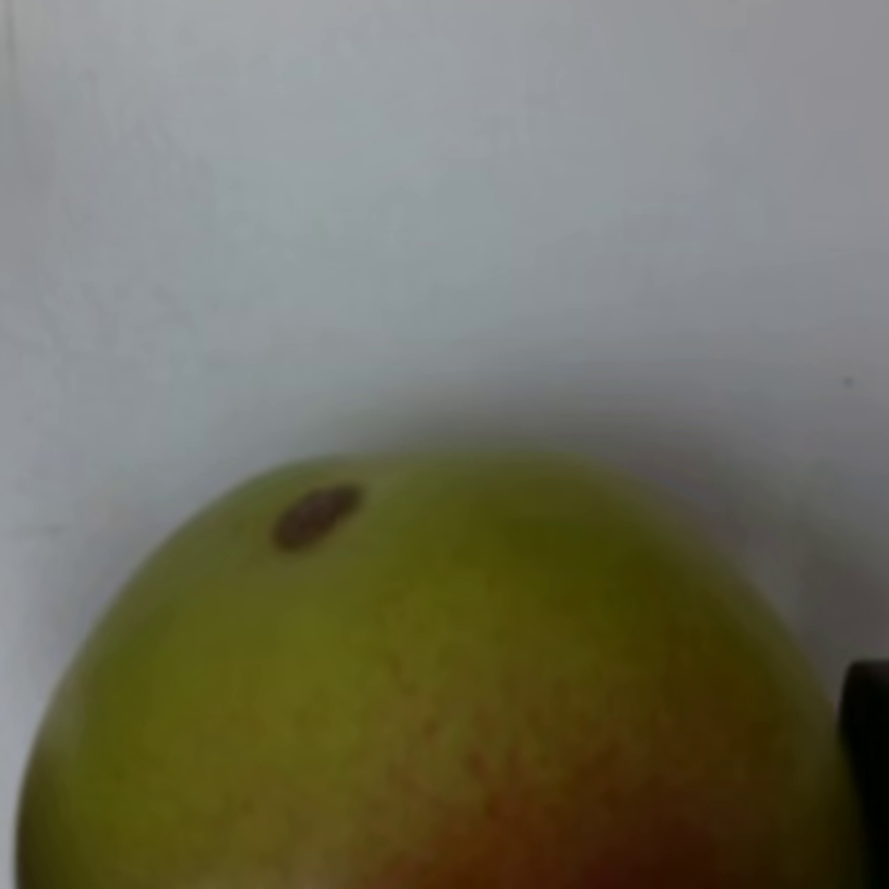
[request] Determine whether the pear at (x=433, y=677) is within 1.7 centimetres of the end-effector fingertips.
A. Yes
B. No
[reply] B
